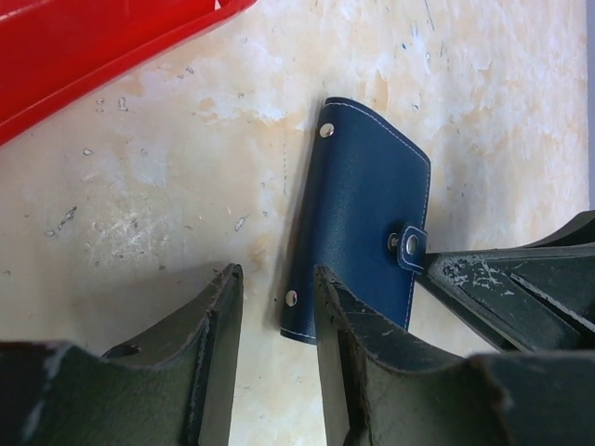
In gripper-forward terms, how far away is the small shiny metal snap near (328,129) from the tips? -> 60 millimetres
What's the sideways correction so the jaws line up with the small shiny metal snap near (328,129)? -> right by 22 millimetres
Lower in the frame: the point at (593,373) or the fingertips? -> the point at (593,373)
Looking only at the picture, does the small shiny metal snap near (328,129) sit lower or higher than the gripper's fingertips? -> higher
